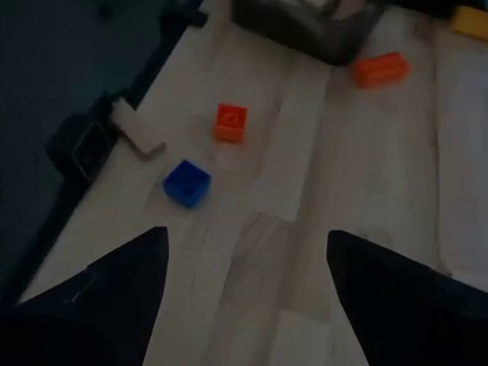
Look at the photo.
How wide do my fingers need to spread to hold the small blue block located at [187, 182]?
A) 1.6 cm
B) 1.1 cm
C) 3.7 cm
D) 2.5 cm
C
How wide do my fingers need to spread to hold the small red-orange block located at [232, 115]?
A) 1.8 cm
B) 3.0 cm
B
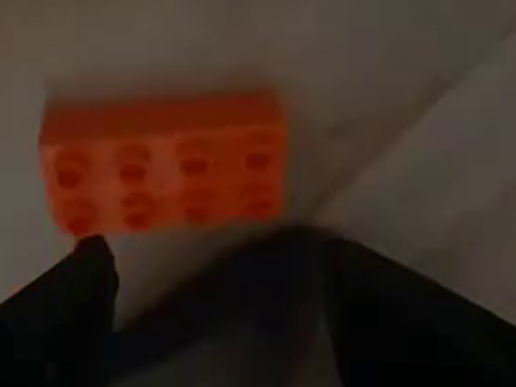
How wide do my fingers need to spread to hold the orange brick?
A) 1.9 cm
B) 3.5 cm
B
